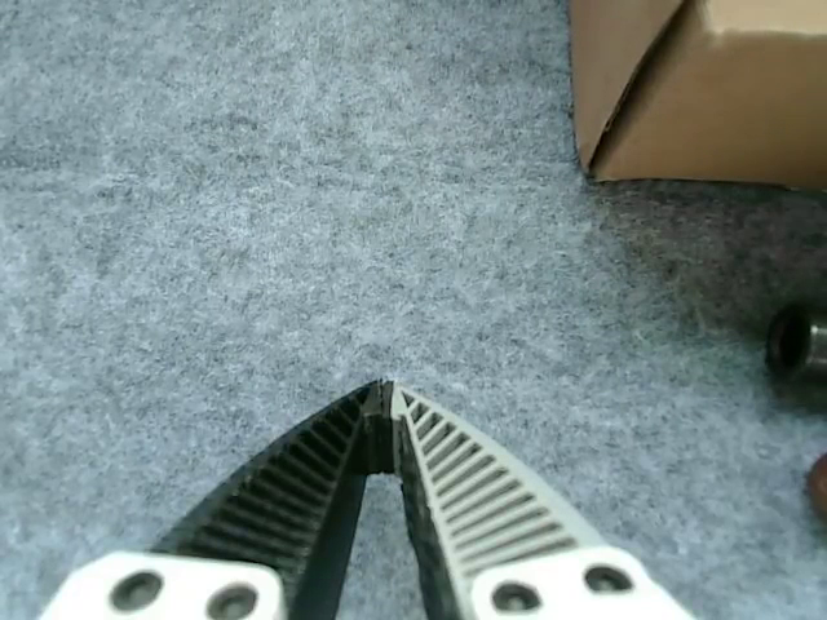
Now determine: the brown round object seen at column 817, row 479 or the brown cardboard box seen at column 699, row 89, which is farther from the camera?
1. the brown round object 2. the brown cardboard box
1
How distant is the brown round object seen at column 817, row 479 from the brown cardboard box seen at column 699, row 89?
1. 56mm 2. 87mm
2
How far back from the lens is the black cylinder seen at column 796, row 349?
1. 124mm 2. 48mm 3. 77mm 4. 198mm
1
